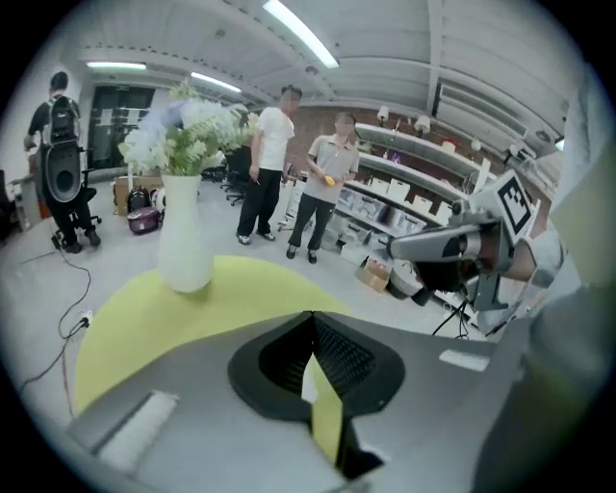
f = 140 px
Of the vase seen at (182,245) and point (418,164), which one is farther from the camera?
point (418,164)

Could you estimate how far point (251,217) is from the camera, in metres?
1.193

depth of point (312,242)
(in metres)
1.329

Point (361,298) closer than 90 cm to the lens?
no

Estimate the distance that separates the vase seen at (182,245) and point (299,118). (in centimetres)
283.7

